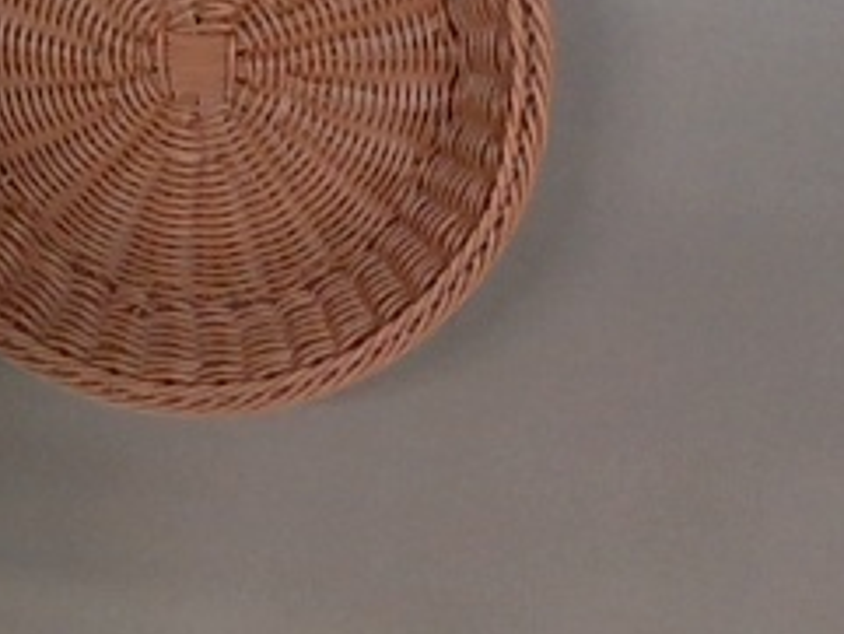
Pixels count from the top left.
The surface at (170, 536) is 0 millimetres above the tabletop.
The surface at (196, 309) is 22 millimetres above the tabletop.
